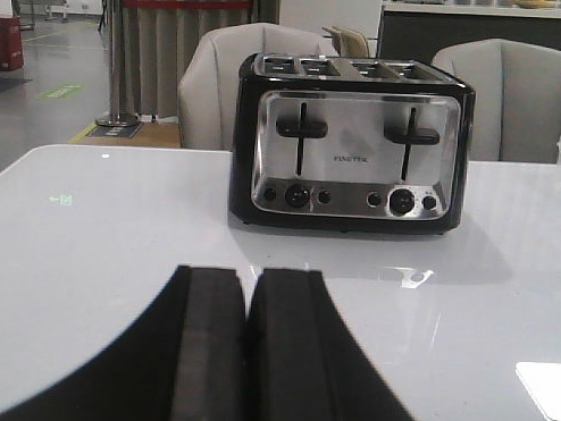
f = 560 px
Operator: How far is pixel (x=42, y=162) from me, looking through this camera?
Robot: Approx. 82.1 centimetres
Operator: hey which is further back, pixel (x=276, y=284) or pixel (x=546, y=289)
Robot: Pixel (x=546, y=289)
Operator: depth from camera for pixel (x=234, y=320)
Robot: Approx. 9.7 centimetres
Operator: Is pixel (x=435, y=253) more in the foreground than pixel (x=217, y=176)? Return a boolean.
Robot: True
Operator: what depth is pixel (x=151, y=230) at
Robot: Approx. 62.7 centimetres
